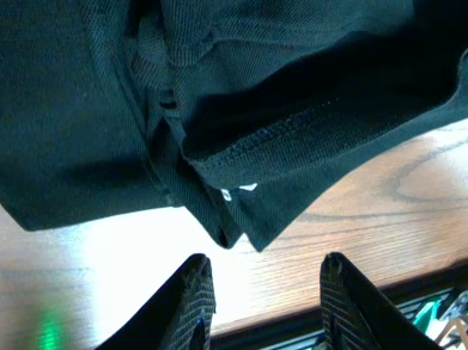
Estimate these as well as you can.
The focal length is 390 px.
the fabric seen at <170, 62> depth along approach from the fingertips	6.2 centimeters
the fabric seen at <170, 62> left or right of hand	Left
